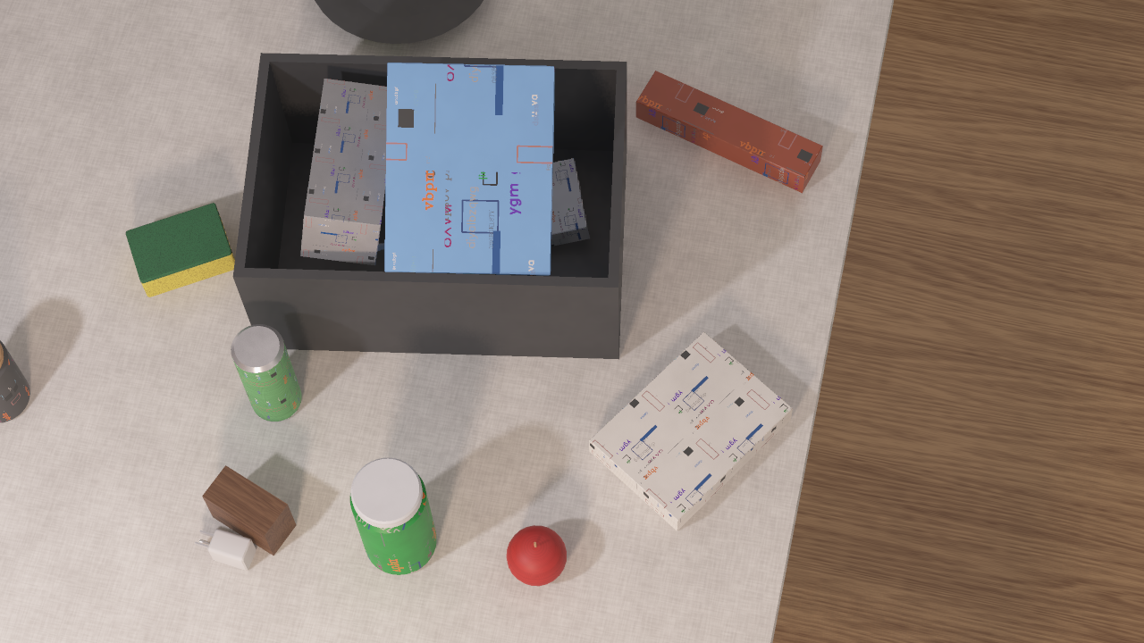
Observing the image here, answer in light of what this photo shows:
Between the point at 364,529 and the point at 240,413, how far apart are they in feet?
0.845

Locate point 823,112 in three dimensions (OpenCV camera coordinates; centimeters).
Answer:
(27.9, -23.2, 235.9)

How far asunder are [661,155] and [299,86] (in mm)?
403

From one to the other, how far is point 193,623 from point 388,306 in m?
0.371

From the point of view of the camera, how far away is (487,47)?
7.892 ft

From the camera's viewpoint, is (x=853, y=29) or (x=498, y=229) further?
(x=853, y=29)

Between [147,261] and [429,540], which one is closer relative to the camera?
[429,540]

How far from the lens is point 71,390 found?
2236 millimetres

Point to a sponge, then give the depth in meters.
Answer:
(180, 250), 2.258 meters

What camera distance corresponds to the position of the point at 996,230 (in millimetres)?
2971

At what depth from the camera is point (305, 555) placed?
7.060 ft

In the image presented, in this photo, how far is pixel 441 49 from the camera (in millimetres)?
2406

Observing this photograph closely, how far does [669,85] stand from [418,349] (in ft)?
1.336

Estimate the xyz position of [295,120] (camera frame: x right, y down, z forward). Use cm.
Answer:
(-30.0, -21.9, 231.0)

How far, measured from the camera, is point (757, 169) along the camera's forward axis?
2321 mm

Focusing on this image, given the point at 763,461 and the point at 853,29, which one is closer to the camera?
the point at 763,461

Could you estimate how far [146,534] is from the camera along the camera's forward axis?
216.5 centimetres

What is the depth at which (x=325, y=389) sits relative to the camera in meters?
2.230

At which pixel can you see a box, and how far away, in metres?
(690, 430), 2.165 metres
